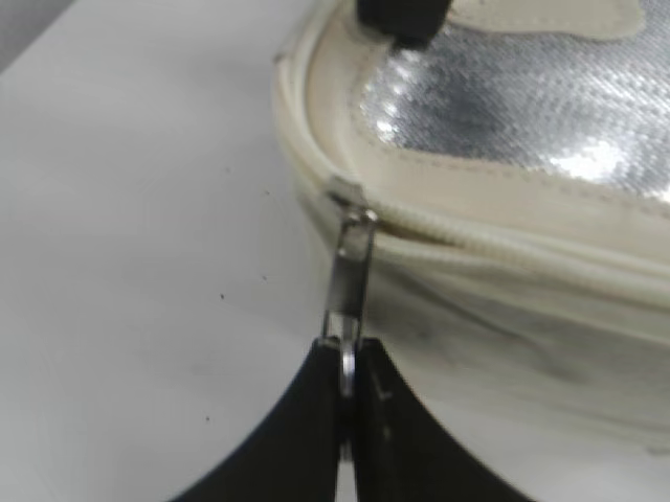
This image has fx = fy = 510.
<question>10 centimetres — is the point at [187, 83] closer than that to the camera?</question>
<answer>No.</answer>
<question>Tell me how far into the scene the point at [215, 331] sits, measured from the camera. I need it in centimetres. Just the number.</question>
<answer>18.6</answer>
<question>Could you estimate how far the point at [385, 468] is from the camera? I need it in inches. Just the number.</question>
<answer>2.7</answer>
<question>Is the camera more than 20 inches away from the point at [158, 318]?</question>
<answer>No.</answer>
